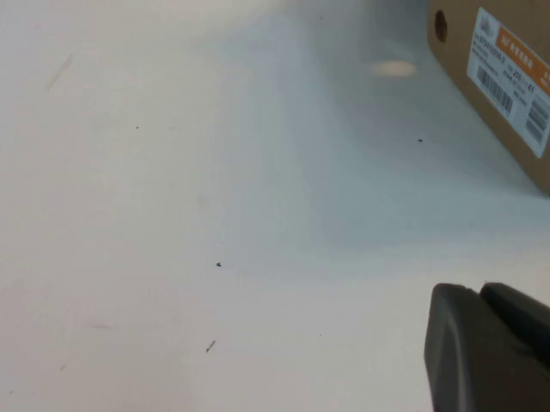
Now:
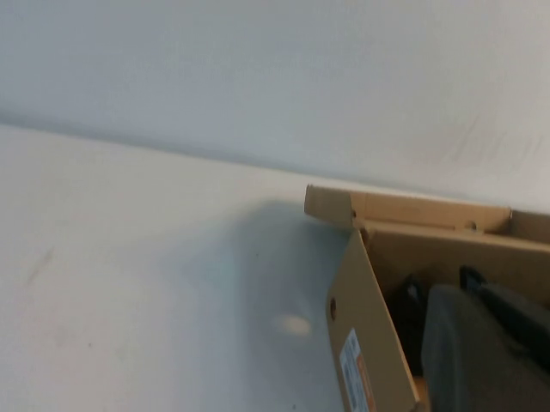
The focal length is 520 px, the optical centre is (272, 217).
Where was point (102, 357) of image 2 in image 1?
[154, 133]
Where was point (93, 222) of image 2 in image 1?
[115, 30]
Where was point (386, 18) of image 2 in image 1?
out of view
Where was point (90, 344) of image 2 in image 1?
[137, 125]
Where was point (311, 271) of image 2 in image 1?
[397, 21]
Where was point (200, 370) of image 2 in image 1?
[282, 125]
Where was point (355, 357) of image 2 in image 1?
[493, 41]
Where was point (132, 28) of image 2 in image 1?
out of view
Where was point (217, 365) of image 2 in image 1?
[303, 117]
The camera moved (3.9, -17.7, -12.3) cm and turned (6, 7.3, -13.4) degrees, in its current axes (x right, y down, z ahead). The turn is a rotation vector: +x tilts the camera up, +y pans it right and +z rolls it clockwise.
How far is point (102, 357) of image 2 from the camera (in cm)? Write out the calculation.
Match in image 1: (154, 133)
Lens distortion: small
Corrected for the turn = (154, 133) rotated by (-6, -7.3, 13.4) degrees = (102, 152)
Parallax in y = 152 - 357 = -205 px
Pixels from centre = 152 - 217 = -65 px
Depth = (focal length * move down - pixels from centre * move ahead) / parallax = (520 * (-17.7) - (-65) * (-12.3)) / (-205) = (-9204 - 799.5) / (-205) = -10003.5 / (-205) = 48.8 cm
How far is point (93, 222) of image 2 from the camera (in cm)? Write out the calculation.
Match in image 1: (115, 30)
Lens distortion: small
Corrected for the turn = (115, 30) rotated by (-6, -7.3, 13.4) degrees = (90, 44)
Parallax in y = 44 - 222 = -178 px
Pixels from centre = 44 - 217 = -173 px
Depth = (focal length * move down - pixels from centre * move ahead) / parallax = (520 * (-17.7) - (-173) * (-12.3)) / (-178) = (-9204 - 2127.9) / (-178) = -11331.9 / (-178) = 63.7 cm
